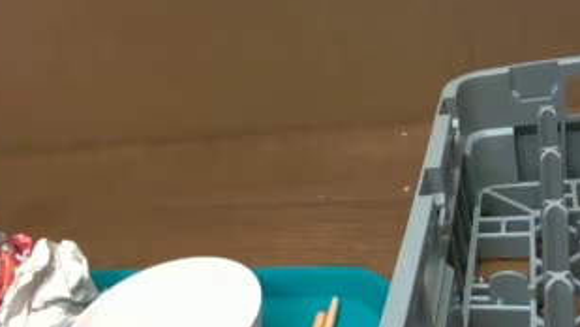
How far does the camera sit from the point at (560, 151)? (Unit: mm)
421 mm.
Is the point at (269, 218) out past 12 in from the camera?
Yes.
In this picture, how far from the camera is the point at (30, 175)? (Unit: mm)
804 mm.
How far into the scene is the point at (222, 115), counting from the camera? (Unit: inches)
28.8 in.
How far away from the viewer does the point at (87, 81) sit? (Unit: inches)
31.0 in.
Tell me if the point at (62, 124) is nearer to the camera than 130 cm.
Yes.
